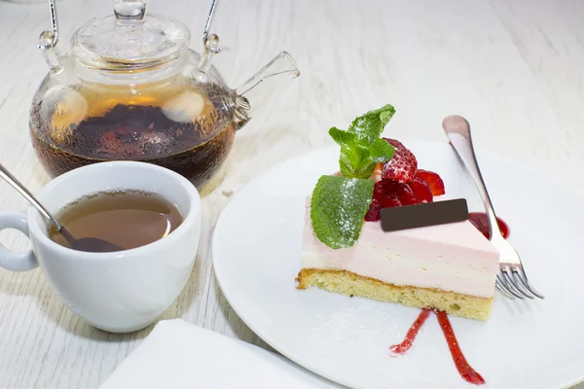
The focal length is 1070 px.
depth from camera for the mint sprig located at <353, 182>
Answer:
0.564 meters, roughly.
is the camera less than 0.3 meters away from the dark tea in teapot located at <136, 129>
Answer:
no
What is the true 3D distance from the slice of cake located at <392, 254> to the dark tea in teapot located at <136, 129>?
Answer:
~0.158 meters
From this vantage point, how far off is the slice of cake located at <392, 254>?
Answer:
Estimated at 0.570 meters.
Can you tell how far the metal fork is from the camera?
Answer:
About 0.578 meters.
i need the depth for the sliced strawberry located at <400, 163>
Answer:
Approximately 0.575 meters.
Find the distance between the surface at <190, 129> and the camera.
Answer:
Depth: 0.610 meters.
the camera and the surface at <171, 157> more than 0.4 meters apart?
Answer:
yes
